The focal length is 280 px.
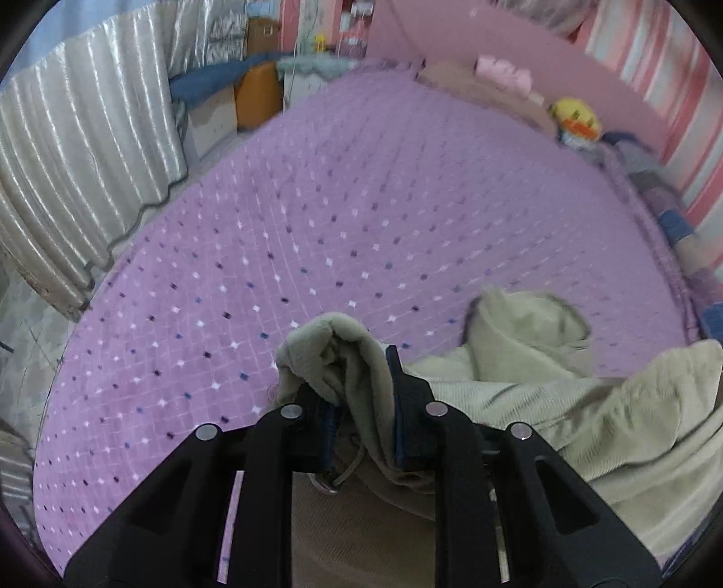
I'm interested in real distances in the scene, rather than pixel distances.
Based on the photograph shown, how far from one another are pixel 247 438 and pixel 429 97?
112.7 cm

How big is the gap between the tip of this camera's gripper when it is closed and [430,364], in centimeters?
18.1

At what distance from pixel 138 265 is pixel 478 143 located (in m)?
0.847

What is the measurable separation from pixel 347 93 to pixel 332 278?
751 millimetres

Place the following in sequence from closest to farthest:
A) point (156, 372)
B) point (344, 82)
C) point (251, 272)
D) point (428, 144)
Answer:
point (156, 372) → point (251, 272) → point (428, 144) → point (344, 82)

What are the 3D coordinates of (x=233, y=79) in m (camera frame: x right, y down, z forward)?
(-0.665, -1.090, 1.028)

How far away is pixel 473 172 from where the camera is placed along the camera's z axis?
22.14 inches

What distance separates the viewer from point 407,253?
0.388 m

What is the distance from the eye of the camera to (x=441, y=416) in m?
0.071

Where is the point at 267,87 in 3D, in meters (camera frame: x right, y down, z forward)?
(-0.524, -1.120, 1.182)

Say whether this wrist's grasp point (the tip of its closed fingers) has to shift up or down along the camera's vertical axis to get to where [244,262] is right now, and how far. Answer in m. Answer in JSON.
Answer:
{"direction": "up", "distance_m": 0.070}

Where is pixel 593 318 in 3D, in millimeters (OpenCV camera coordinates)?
(431, 53, 384)

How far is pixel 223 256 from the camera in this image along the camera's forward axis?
0.339 metres

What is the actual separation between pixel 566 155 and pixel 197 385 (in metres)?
1.447

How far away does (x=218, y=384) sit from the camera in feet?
0.828

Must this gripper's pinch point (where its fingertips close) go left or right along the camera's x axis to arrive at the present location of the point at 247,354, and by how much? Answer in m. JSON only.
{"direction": "left", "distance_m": 0.122}

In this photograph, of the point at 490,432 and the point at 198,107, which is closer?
the point at 490,432

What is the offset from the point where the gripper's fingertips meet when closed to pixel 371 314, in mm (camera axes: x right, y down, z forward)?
(11, -6, 196)

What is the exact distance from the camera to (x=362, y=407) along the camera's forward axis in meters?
0.088

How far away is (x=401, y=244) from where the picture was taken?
39.6 centimetres

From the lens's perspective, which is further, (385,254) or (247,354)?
(385,254)

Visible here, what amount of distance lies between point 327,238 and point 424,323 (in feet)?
0.572

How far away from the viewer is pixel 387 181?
479 mm

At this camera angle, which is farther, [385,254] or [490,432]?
[385,254]

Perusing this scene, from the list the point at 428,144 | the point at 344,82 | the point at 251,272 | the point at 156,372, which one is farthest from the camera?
the point at 344,82

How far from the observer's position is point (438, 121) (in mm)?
712

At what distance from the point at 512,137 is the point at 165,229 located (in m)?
1.069
